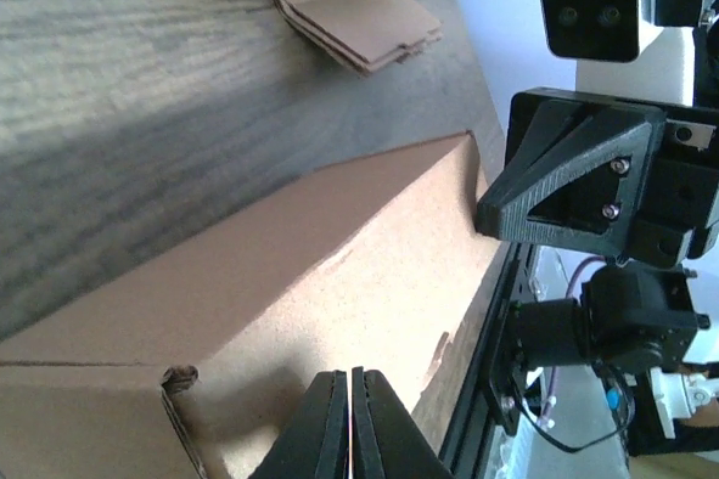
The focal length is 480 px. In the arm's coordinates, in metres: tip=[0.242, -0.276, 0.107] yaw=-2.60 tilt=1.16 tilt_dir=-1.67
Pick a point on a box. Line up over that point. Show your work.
Box: at (142, 400)
Where the gripper would land: (96, 406)
Offset right in the picture ~ -0.032 m (as if seen from straight overhead; perspective puts the point's pixel right of the landing spot)
Offset up in the picture ~ -0.002 m
Picture right, in the arm's axes = (cos(yaw), sin(yaw)) = (cos(-2.60), sin(-2.60)) = (-0.857, -0.516)
Picture up, in the arm's axes = (-sin(yaw), cos(yaw)) = (0.516, -0.857)
Move = offset right * picture right + offset up * picture up = -0.032 * (-0.857, -0.516) + (-0.002) * (0.516, -0.857) = (0.026, 0.018) m
New position = tip + move = (0.242, -0.276) + (0.026, 0.018) = (0.268, -0.258) m
Length of the move = sqrt(0.026**2 + 0.018**2) = 0.032 m
Lined up to begin with (within 0.02 m)? 0.032 >= 0.02, so no
